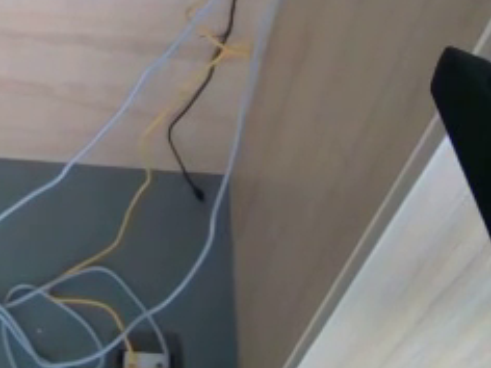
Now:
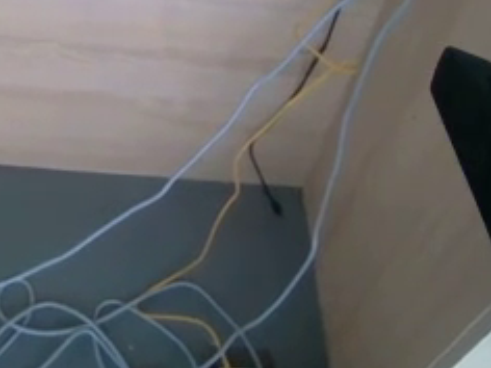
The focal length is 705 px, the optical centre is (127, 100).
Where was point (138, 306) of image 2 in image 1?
[49, 290]
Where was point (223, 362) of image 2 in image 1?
[126, 345]
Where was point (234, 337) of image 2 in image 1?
[138, 321]
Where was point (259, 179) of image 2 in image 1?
[178, 166]
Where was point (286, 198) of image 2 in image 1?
[208, 185]
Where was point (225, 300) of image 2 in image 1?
[135, 284]
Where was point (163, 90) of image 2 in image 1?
[75, 75]
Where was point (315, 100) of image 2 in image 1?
[226, 86]
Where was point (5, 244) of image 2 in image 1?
out of view
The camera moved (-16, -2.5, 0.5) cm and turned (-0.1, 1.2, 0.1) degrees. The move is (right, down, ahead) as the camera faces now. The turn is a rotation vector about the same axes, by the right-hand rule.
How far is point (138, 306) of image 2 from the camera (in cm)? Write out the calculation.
Same point in image 1: (49, 290)
Lens distortion: small
Without the rotation = (49, 290) rotated by (0.1, -1.2, -0.1) degrees = (34, 289)
Shift in x = 34 − 138 = -104 px
Pixels from centre = 34 − 127 = -93 px
Depth = (focal length × move right − pixels from centre × move ahead) / shift = (705 × (-16) − (-93) × 0.5) / (-104) = (-11280 − (-46.5)) / (-104) = -11233.5 / (-104) = 108.0 cm
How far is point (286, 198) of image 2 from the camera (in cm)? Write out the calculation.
Same point in image 1: (208, 185)
Lens distortion: small
Without the rotation = (208, 185) rotated by (0.1, -1.2, -0.1) degrees = (193, 183)
Shift in x = 193 − 286 = -93 px
Pixels from centre = 193 − 127 = 66 px
Depth = (focal length × move right − pixels from centre × move ahead) / shift = (705 × (-16) − 66 × 0.5) / (-93) = (-11280 − 33) / (-93) = -11313 / (-93) = 121.6 cm
